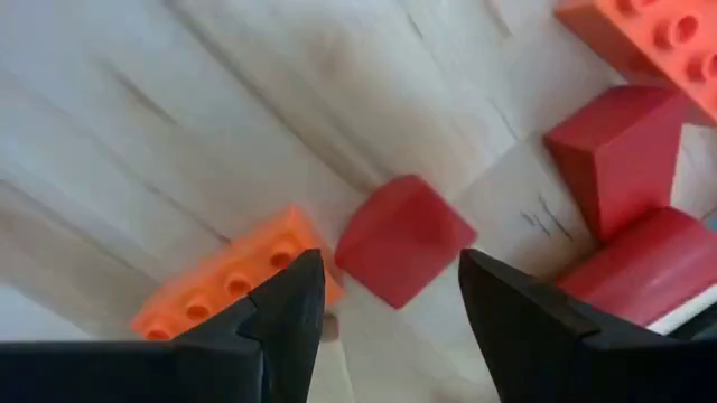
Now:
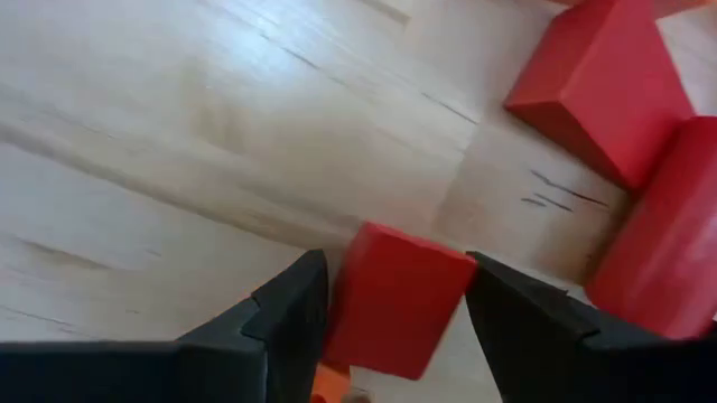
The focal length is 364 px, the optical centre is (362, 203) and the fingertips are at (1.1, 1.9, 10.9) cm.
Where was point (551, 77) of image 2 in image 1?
[592, 133]
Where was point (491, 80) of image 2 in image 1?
[542, 111]
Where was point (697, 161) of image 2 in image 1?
[652, 238]
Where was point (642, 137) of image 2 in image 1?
[626, 204]
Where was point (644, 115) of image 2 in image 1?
[638, 191]
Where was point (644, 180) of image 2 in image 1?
[611, 236]
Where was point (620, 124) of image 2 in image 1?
[616, 188]
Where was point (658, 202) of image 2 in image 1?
[612, 254]
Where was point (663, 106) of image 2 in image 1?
[653, 190]
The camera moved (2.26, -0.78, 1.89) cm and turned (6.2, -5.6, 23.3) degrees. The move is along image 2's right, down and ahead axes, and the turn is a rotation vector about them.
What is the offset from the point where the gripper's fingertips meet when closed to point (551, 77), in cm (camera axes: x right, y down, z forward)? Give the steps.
In image 1: (592, 133)
Lens distortion: small
With the camera's turn undone = (592, 133) rotated by (-6.2, 5.6, -23.3) degrees = (595, 74)
Shift in x = 595 − 551 = 44 px
Pixels from centre = 595 − 362 = 233 px
Depth = (focal length × move right − pixels from centre × move ahead) ÷ shift = (364 × 2.26 − 233 × 1.89) ÷ 44 = (822.64 − 440.37) ÷ 44 = 382.27 ÷ 44 = 8.7 cm
Right of the camera = (x − centre x) × depth ÷ focal length = (551 − 362) × 8.7 ÷ 364 = 4.5 cm
Down from the camera = (y − centre y) × depth ÷ focal length = (77 − 203) × 8.7 ÷ 364 = -3.0 cm
Offset = (right, down, depth) − fingertips = (4.5, -3.0, 8.7) − (1.1, 1.9, 10.9) = (3.4, -4.9, -2.2) cm
Between the fingers? no
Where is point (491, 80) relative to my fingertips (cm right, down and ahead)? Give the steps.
In image 1: (542, 111)
Lens distortion: small
With the camera's turn undone = (542, 111) rotated by (-6.2, 5.6, -23.3) degrees = (536, 76)
Shift in x = 536 − 491 = 45 px
Pixels from centre = 536 − 362 = 174 px
Depth = (focal length × move right − pixels from centre × move ahead) ÷ shift = (364 × 2.26 − 174 × 1.89) ÷ 45 = (822.64 − 328.86) ÷ 45 = 493.78 ÷ 45 = 11.0 cm
Right of the camera = (x − centre x) × depth ÷ focal length = (491 − 362) × 11.0 ÷ 364 = 3.9 cm
Down from the camera = (y − centre y) × depth ÷ focal length = (80 − 203) × 11.0 ÷ 364 = -3.7 cm
Offset = (right, down, depth) − fingertips = (3.9, -3.7, 11.0) − (1.1, 1.9, 10.9) = (2.8, -5.6, 0.1) cm
Between the fingers? no
